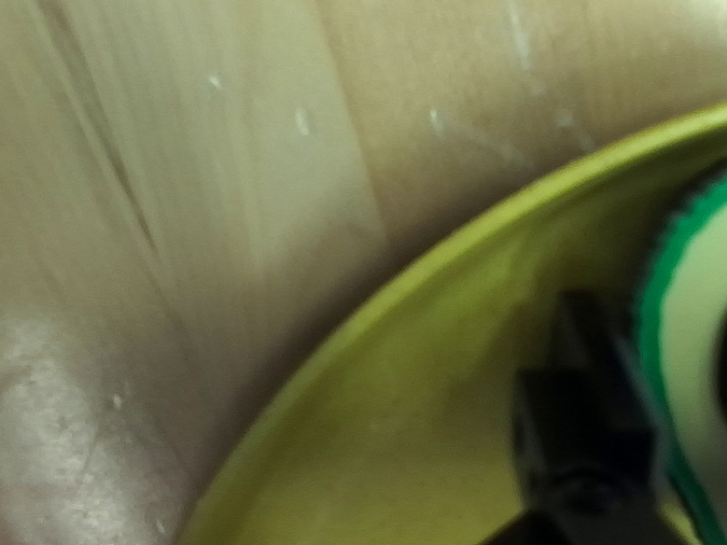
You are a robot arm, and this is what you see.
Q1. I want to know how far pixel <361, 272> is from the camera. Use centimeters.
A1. Around 15.7 centimeters.

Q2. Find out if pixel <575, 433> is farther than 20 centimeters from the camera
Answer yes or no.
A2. no

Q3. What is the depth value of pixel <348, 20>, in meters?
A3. Depth: 0.150 meters.

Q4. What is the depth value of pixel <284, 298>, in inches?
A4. It's 6.2 inches away.

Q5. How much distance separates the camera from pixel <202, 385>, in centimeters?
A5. Estimated at 16.0 centimeters.

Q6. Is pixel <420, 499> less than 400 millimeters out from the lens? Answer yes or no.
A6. yes

